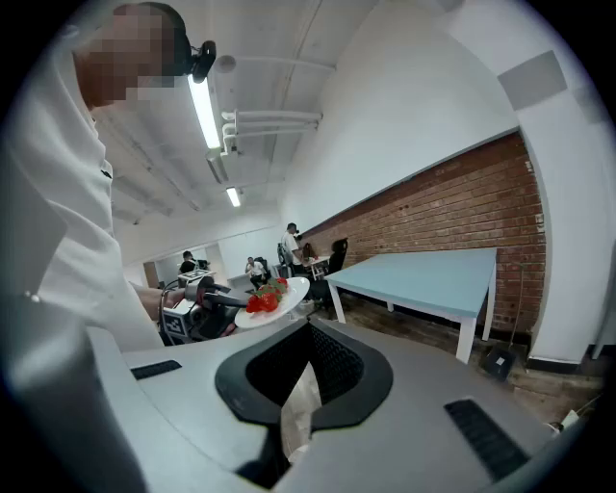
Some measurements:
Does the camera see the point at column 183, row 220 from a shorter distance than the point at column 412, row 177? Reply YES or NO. NO
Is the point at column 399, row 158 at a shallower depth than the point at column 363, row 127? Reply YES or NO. YES
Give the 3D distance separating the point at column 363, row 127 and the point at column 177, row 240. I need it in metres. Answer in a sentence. The point at column 363, row 127 and the point at column 177, row 240 are 4.964m apart.
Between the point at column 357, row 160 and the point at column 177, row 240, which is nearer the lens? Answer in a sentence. Between the point at column 177, row 240 and the point at column 357, row 160, the one more in the foreground is the point at column 357, row 160.
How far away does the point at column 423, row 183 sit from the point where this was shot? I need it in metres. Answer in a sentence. In this image, the depth of the point at column 423, row 183 is roughly 0.956m.
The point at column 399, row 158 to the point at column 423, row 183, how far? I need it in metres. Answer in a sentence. The segment joining the point at column 399, row 158 and the point at column 423, row 183 has a length of 0.286m.
